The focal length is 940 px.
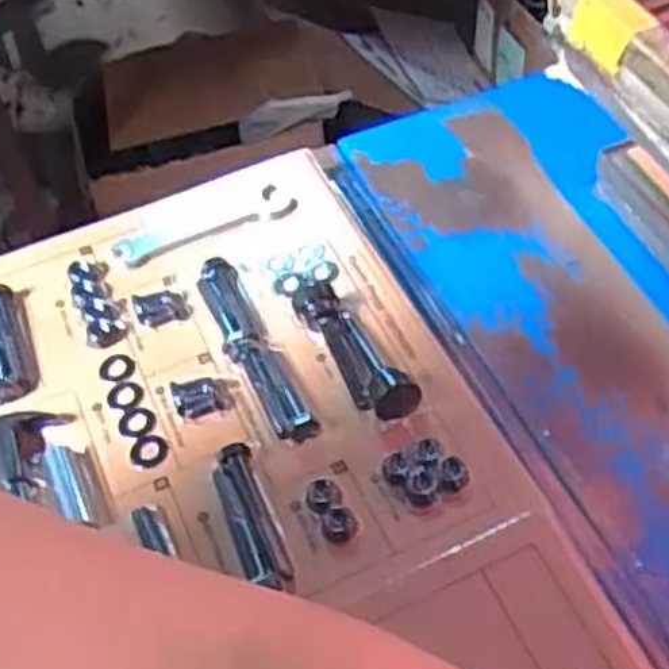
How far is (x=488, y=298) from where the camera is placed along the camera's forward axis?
0.595m

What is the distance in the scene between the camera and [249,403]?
0.519 m

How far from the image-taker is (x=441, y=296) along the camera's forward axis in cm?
58.9

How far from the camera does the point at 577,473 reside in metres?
0.515

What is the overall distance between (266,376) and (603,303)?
22.4 centimetres

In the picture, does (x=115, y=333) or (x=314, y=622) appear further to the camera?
(x=115, y=333)

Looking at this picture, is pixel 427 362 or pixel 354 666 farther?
pixel 427 362

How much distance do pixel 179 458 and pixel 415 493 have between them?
5.07 inches

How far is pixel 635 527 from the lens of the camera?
493 mm

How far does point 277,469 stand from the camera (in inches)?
19.45

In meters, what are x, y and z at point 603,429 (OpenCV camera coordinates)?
(0.152, 0.054, 0.527)

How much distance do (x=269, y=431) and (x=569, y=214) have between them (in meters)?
0.271

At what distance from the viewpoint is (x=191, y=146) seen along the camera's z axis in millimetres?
1744

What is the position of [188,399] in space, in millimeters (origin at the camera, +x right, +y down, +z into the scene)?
(-81, 36, 527)

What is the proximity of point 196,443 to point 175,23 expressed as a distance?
2.192 m

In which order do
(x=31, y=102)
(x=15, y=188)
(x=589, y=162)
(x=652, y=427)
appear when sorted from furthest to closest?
(x=31, y=102)
(x=15, y=188)
(x=589, y=162)
(x=652, y=427)

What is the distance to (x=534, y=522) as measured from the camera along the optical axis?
45.5 cm

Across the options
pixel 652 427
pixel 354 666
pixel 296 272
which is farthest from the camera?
pixel 296 272

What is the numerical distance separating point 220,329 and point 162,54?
1480 mm

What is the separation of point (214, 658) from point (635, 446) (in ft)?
1.093

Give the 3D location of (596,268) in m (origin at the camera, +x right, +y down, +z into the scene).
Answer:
(0.172, -0.043, 0.613)

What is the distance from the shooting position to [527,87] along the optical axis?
2.296ft

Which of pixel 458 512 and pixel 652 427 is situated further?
pixel 652 427
